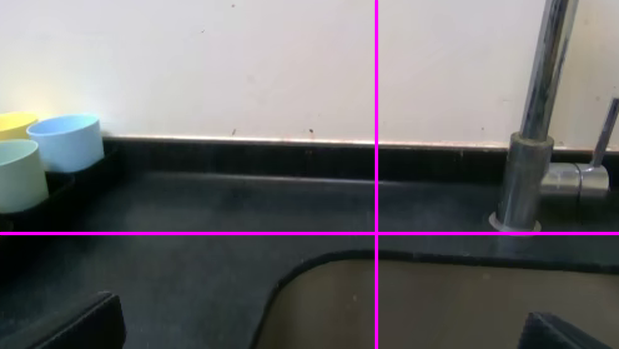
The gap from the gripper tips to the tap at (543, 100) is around 0.357 m.
